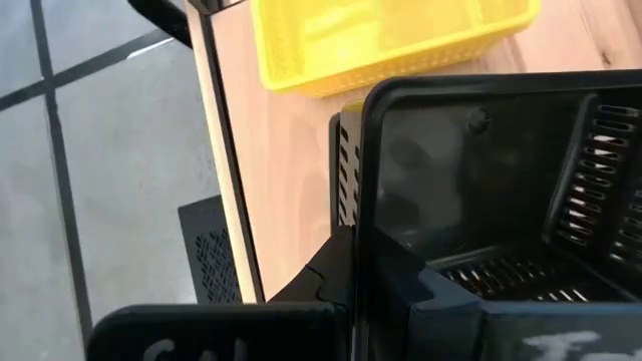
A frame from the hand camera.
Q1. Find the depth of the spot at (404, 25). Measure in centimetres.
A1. 26

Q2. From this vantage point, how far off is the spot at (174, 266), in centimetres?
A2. 131

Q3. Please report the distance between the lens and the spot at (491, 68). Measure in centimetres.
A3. 27

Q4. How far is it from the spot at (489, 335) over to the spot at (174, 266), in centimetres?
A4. 146

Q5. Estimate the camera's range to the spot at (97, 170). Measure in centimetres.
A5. 145

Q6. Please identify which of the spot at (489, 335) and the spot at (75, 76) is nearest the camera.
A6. spot at (489, 335)

